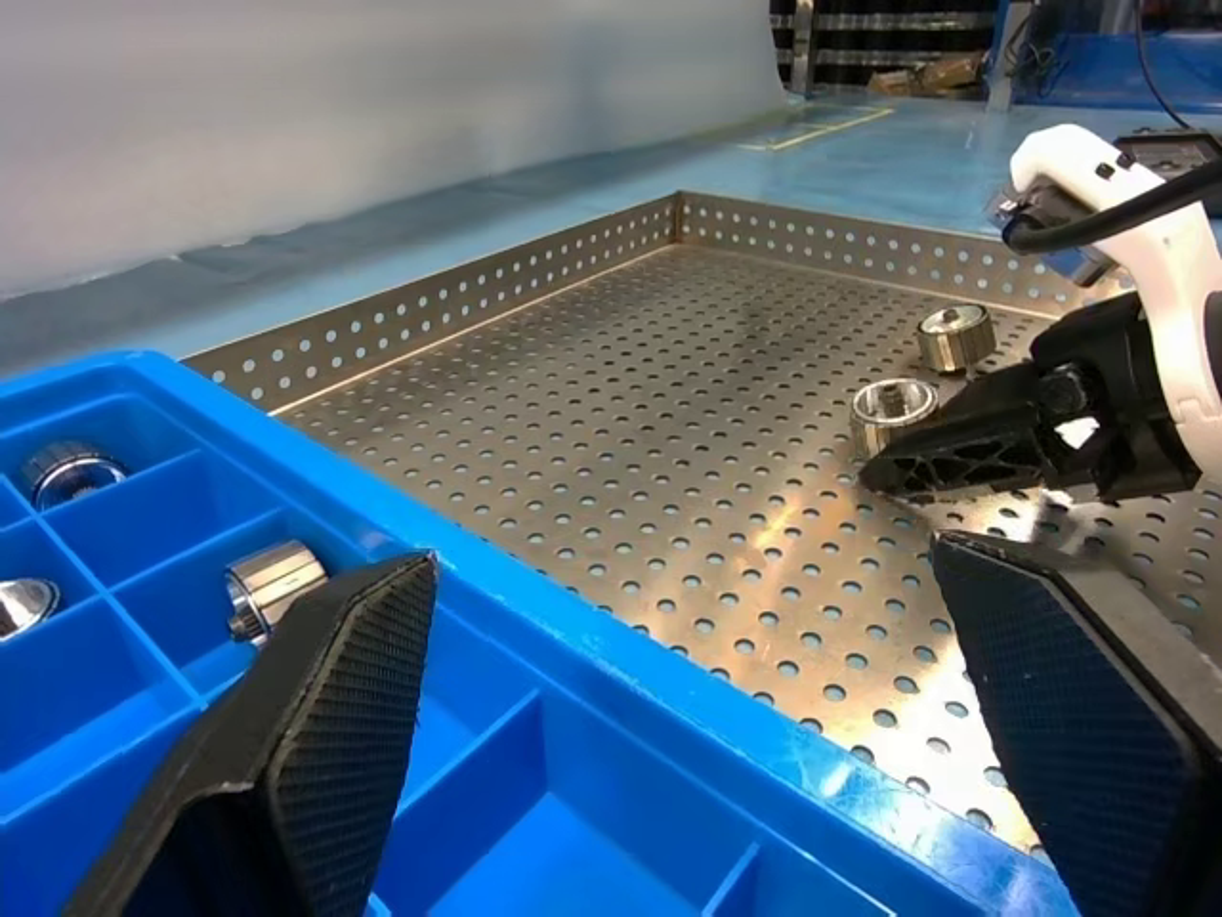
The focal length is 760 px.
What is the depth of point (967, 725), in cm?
22.0
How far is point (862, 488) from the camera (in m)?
0.323
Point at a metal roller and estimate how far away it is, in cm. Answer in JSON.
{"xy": [957, 339], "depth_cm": 41.3}
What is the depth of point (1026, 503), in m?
0.306
